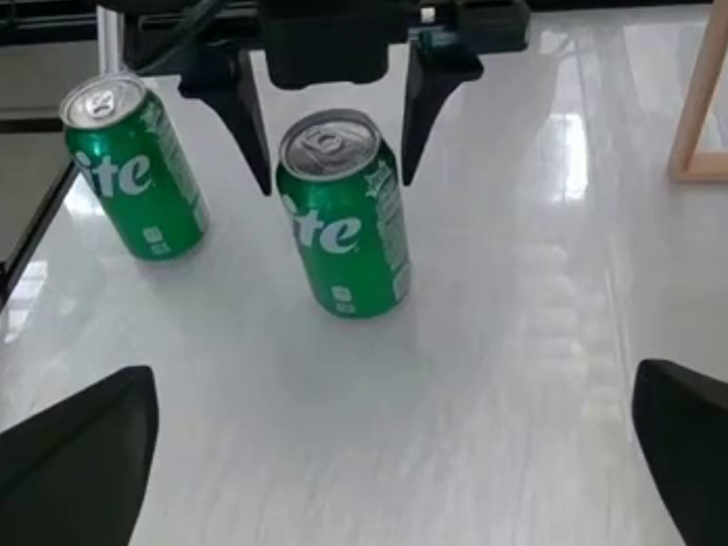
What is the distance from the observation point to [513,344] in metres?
0.422

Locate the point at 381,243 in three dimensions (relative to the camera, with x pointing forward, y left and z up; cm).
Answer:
(39.0, -1.0, 1.6)

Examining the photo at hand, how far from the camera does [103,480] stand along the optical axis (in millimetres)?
86

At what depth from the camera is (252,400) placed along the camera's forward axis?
415mm

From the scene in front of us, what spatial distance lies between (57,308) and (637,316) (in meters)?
0.396

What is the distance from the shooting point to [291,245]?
1.637ft

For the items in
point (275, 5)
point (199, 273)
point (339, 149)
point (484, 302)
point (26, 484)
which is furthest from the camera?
point (199, 273)

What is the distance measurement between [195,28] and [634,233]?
32.1 cm

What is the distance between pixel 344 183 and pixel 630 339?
0.657 ft

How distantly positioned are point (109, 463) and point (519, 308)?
1.229 ft

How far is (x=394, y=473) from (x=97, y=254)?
296 mm

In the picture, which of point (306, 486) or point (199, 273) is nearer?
point (306, 486)

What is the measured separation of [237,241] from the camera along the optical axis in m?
0.510

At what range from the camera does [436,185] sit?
0.522m

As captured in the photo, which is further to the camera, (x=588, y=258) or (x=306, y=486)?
(x=588, y=258)

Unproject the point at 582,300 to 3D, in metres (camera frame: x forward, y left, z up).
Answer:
(0.437, -0.137, -0.017)

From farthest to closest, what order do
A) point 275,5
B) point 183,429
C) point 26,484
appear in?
point 183,429 > point 275,5 > point 26,484

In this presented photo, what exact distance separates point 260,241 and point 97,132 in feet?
0.480

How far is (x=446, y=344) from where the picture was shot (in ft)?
1.402

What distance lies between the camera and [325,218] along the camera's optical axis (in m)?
0.365

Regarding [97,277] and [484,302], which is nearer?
[484,302]

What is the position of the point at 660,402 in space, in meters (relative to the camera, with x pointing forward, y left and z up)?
(0.102, -0.044, -0.019)

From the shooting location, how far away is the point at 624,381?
0.396m
